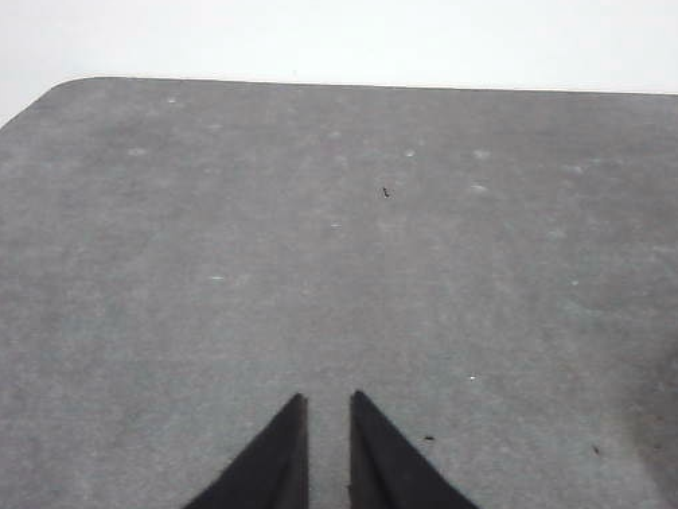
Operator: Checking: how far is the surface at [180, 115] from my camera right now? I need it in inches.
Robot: 24.1
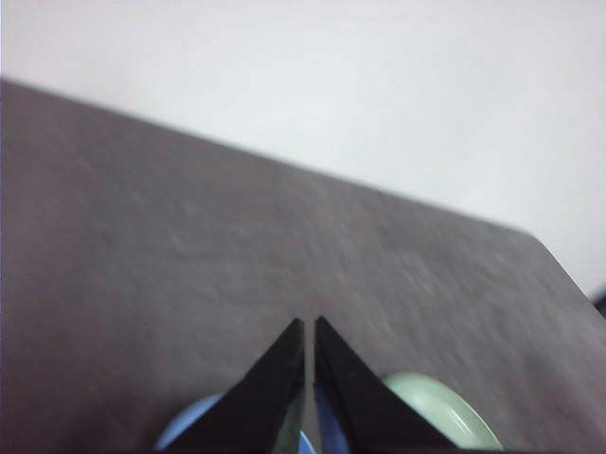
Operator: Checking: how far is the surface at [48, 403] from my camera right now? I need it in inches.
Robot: 13.3
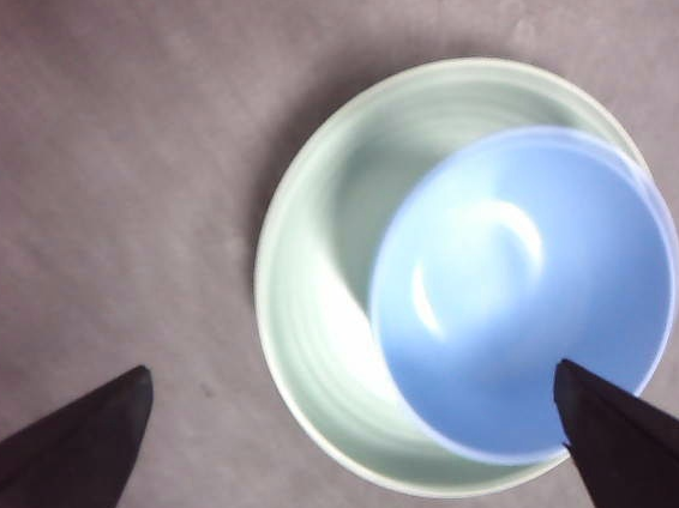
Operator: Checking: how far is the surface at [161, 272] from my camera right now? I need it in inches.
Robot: 9.9
